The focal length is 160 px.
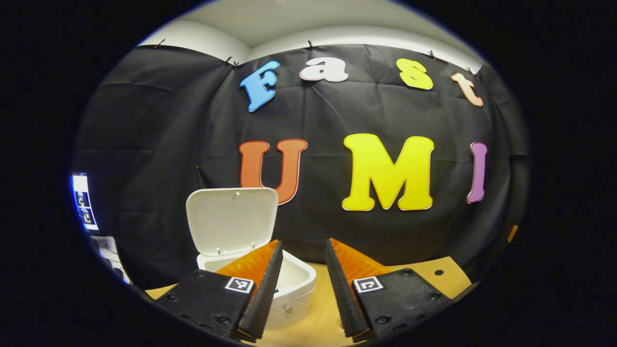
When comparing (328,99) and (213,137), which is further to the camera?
(213,137)

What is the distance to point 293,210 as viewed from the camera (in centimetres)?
53.6

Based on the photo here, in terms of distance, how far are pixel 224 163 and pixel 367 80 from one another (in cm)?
74.8

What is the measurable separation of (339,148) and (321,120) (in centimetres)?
14.3

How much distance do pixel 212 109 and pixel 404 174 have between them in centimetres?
95.3

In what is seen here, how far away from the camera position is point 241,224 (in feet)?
0.924

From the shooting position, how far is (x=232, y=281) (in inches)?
2.38

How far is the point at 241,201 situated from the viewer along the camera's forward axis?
10.74 inches

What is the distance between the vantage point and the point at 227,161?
2.051 feet

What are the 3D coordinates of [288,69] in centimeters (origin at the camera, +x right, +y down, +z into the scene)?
(-9.3, -61.3, 59.3)

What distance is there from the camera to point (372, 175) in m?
0.464

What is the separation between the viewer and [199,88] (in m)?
0.552

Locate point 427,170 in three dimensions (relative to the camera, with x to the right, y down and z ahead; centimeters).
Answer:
(40.8, -2.6, 40.9)

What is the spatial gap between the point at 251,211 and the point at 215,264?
16.1 centimetres

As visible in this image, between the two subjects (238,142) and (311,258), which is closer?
(311,258)

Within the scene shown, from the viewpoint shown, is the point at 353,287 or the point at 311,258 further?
the point at 311,258

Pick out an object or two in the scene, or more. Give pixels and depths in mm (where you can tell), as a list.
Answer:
- white desktop bin (294, 288): 184 mm
- lit screen (84, 202)

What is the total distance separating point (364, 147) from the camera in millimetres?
477
